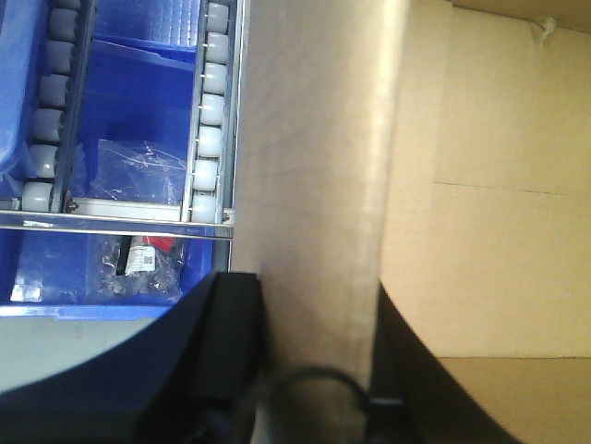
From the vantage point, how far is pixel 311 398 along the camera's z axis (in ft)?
0.255

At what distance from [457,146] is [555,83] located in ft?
0.331

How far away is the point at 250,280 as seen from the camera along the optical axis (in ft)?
0.372

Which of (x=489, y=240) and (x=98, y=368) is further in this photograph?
(x=489, y=240)

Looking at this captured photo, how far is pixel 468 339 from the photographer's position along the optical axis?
34.5cm

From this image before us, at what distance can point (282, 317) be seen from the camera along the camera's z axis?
0.302 feet

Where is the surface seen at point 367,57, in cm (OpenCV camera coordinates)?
(1.2, -2.1, 6.9)

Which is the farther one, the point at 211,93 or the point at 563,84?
the point at 211,93

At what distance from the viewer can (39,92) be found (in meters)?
0.431

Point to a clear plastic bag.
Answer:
[139, 166]

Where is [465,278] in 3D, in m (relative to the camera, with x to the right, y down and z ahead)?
(0.135, 0.058, 0.342)

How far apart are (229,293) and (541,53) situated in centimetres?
35.9

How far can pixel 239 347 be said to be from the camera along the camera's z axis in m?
0.086

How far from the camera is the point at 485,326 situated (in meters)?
0.347

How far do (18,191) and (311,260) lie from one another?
0.389m

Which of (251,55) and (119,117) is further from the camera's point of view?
(119,117)

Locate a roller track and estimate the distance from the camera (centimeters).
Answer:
(210, 119), 46.1 centimeters

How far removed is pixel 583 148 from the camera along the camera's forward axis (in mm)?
369

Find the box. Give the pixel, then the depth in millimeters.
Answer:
[314,138], 84 millimeters

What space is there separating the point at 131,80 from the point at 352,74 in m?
0.919
